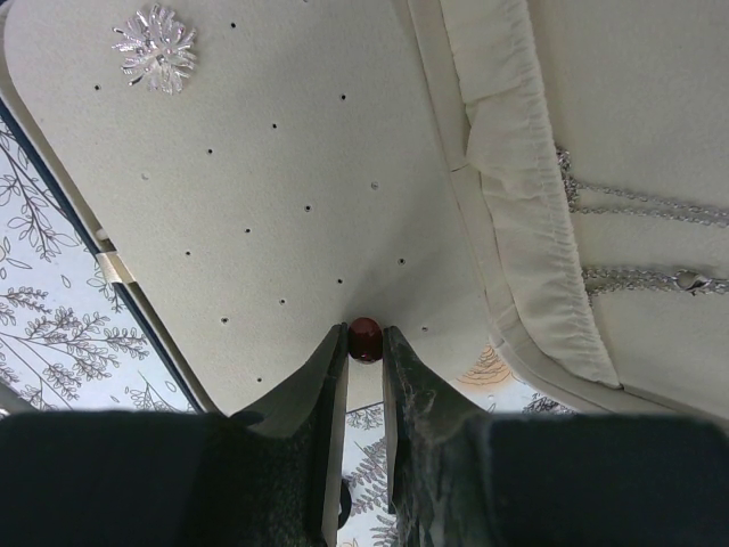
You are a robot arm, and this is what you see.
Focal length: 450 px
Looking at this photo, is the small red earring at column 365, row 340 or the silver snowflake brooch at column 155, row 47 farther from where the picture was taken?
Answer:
The small red earring
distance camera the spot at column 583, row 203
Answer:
11.1 cm
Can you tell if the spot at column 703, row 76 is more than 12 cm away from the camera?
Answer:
No
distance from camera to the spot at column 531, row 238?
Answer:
12.7 cm
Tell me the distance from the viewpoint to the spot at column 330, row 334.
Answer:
13.4 cm
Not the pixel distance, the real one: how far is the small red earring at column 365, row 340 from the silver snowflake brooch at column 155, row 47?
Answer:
9.9 cm
